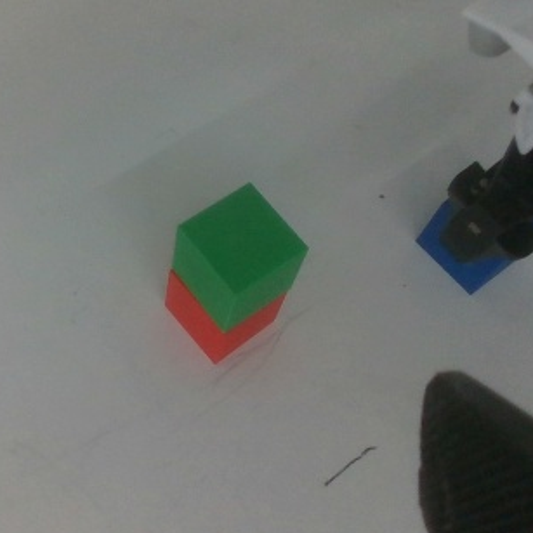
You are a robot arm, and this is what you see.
Can you tell whether the green cube is broader than 110 millimeters? Return a boolean.
Answer:
False
Can you tell how far the green cube is from the camera (mm)?
Answer:
390 millimeters
